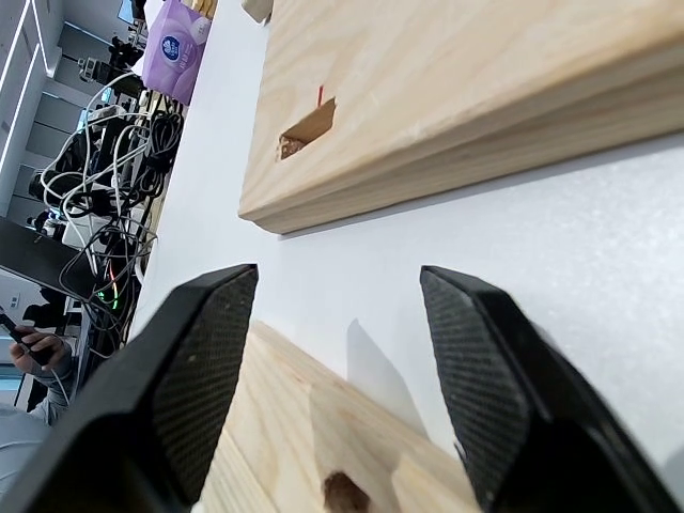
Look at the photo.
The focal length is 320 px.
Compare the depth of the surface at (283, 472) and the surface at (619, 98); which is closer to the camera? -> the surface at (619, 98)
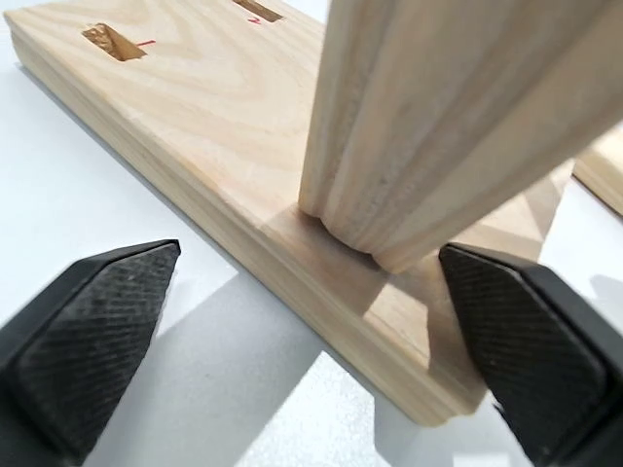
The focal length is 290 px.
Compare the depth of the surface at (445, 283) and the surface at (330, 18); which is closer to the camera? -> the surface at (330, 18)
